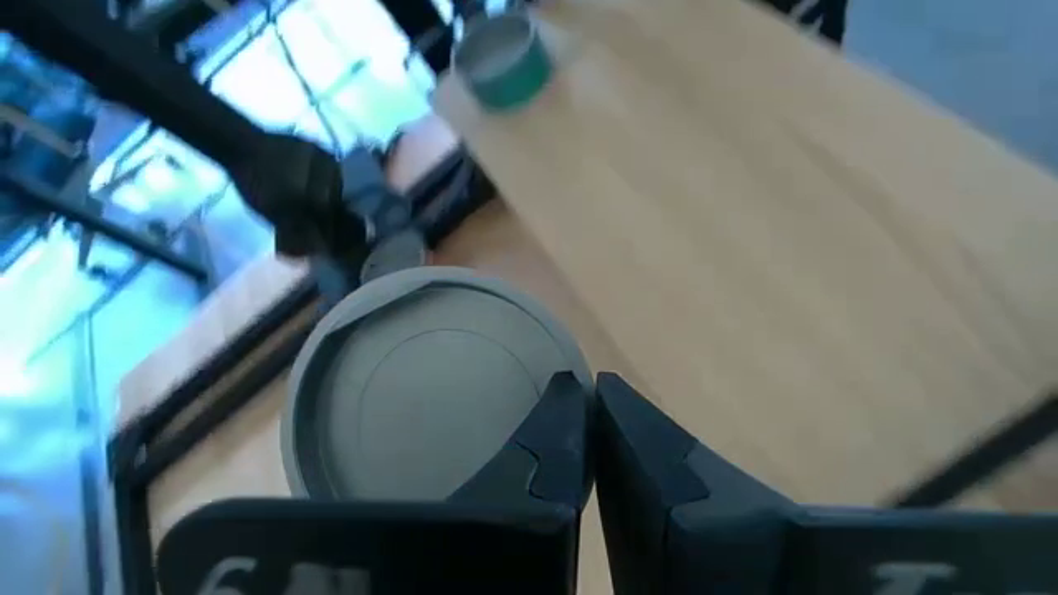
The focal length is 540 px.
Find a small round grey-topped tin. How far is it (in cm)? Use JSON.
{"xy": [432, 356], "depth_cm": 11.5}
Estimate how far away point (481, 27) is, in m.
0.37
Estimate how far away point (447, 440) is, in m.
0.11
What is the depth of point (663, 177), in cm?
30.6
